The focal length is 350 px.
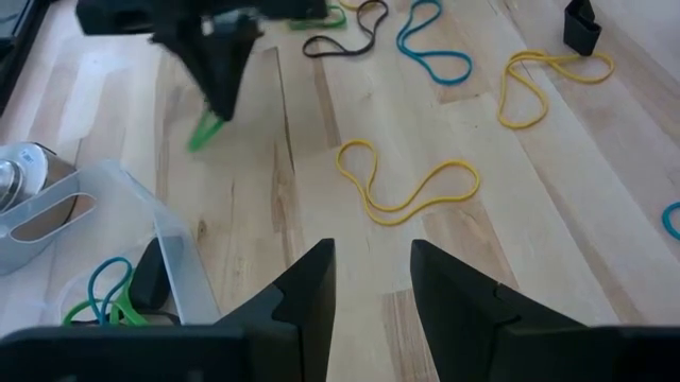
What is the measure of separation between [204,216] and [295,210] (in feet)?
0.264

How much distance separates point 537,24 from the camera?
1.008 feet

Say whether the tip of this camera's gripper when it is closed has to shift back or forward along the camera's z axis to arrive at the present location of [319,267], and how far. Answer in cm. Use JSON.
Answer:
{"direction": "back", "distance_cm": 2.6}

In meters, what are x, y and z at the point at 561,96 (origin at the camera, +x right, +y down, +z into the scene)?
(0.172, -0.077, 0.268)

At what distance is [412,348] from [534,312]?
0.163 meters

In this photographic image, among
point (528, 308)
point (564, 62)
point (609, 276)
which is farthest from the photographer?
point (564, 62)

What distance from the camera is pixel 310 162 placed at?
29.0 centimetres

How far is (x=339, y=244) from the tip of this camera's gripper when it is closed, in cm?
14.2

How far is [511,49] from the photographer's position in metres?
0.300

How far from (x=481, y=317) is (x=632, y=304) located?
0.644 ft

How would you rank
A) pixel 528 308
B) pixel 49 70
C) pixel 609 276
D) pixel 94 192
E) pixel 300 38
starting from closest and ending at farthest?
pixel 528 308 < pixel 609 276 < pixel 94 192 < pixel 300 38 < pixel 49 70

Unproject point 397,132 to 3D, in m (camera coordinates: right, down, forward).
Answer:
(0.045, -0.051, 0.285)

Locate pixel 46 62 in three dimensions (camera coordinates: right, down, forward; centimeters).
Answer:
(-40.1, -17.9, 46.0)

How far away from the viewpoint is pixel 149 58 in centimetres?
41.2

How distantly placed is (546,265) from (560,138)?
9.9cm

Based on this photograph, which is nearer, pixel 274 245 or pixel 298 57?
pixel 274 245

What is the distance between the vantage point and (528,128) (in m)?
0.261

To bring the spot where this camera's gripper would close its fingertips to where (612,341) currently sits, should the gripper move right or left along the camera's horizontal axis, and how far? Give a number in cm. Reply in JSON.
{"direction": "right", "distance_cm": 1.9}

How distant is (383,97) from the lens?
30.6cm

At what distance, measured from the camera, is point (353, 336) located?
219 mm

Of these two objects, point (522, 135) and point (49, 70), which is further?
point (49, 70)

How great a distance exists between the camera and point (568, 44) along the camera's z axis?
28.6 cm

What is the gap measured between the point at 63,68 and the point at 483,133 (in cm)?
52.0

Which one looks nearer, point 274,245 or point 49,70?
point 274,245

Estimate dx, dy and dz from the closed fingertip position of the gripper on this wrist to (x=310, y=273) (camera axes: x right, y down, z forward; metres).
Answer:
(-0.018, -0.001, -0.030)

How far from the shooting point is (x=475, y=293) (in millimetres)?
70

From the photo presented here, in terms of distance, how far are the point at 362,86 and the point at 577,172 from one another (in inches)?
7.31
